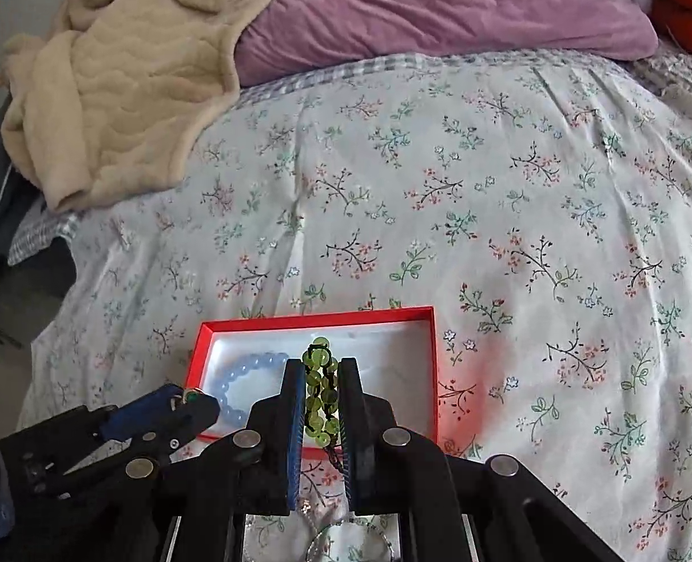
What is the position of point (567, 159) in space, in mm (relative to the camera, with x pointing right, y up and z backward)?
(238, 128, -304)

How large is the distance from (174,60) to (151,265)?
407 mm

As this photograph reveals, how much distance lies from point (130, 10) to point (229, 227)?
29.57 inches

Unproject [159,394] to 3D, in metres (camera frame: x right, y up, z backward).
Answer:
(-0.112, -0.069, -0.183)

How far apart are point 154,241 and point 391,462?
1.672 feet

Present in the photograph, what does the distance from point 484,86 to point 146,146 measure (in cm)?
56.3

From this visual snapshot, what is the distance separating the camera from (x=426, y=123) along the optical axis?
1.194 feet

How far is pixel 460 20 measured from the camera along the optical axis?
0.43 m

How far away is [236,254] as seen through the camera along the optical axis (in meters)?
0.37

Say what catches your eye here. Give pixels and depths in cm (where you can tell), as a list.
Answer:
- beige blanket [122, 83]: 55.7 cm
- green bead bracelet [319, 392]

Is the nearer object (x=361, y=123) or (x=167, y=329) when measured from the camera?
(x=167, y=329)

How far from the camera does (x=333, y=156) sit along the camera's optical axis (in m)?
0.39

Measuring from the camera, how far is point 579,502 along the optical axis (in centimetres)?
16.2

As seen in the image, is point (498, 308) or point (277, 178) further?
point (277, 178)

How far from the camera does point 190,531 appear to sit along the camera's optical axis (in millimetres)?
47

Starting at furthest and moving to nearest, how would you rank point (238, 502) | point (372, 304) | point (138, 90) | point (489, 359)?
point (138, 90) → point (372, 304) → point (489, 359) → point (238, 502)

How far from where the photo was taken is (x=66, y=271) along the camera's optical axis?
64.5 centimetres

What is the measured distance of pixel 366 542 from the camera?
195 mm
